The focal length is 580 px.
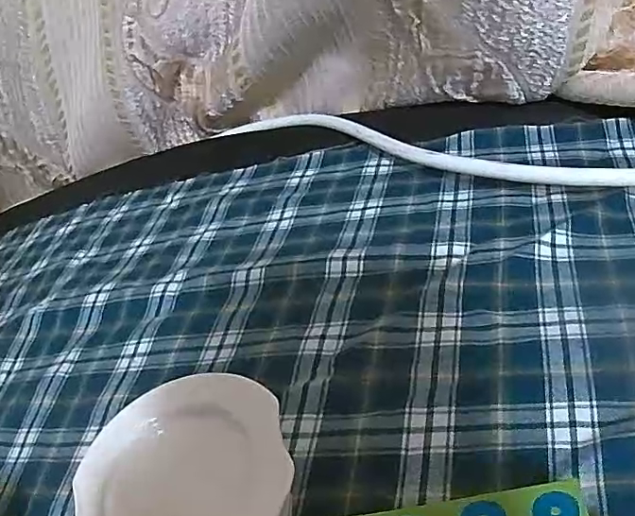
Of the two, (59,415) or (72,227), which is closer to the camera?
(59,415)

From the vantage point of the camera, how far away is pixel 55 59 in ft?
1.099

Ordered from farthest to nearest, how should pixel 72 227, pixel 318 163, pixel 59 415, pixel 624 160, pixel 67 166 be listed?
pixel 67 166, pixel 72 227, pixel 318 163, pixel 624 160, pixel 59 415

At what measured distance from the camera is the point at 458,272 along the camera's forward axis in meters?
0.196

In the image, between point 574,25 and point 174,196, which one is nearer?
point 574,25

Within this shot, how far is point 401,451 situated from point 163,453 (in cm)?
6.3

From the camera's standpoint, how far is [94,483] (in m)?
0.139

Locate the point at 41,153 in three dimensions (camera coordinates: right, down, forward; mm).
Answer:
(-205, -86, 392)

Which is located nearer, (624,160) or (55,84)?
(624,160)

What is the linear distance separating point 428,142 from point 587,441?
18.3cm

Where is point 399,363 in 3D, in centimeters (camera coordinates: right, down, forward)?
(2.4, 3.1, 17.0)

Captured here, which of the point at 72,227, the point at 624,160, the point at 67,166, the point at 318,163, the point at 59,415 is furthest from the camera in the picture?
the point at 67,166

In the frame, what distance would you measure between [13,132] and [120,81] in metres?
0.110

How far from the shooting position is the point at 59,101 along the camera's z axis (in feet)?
1.171

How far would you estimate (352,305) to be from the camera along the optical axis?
197mm

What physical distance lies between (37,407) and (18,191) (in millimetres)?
270

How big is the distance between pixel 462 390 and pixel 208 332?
0.098m

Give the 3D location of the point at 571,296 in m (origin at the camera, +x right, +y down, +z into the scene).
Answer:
(0.080, 0.010, 0.173)

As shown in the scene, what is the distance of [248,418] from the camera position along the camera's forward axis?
14.0cm

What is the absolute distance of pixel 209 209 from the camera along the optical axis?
290 mm

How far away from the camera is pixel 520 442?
13.5 cm

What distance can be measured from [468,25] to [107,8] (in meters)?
0.203

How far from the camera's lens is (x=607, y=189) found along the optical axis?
0.704 feet
